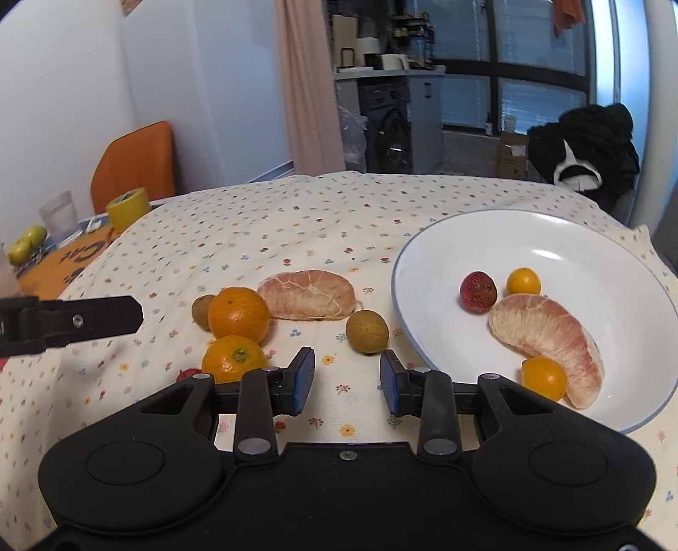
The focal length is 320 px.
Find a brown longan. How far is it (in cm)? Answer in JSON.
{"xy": [366, 332], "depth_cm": 18.3}
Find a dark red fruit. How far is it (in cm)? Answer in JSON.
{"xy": [477, 290], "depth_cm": 19.3}
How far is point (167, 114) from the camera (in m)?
0.863
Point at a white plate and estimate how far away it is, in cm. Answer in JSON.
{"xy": [593, 237], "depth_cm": 20.5}
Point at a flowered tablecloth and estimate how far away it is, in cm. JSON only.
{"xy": [254, 229], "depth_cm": 32.7}
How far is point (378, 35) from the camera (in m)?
2.048
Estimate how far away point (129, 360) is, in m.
0.195
